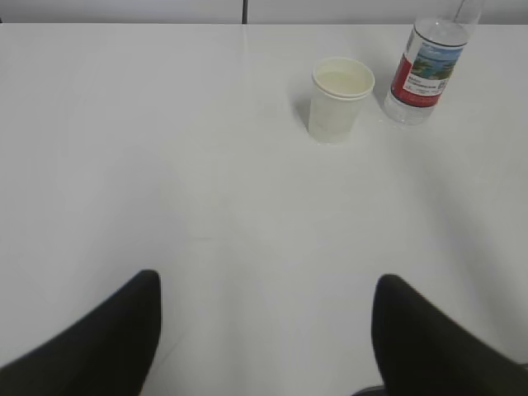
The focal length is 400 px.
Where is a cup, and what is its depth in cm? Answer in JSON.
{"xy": [339, 98], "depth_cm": 44.3}
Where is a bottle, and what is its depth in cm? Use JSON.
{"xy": [426, 73], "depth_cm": 47.7}
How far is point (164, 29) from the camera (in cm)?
66.0
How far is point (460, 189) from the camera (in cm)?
47.1
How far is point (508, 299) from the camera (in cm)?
38.0
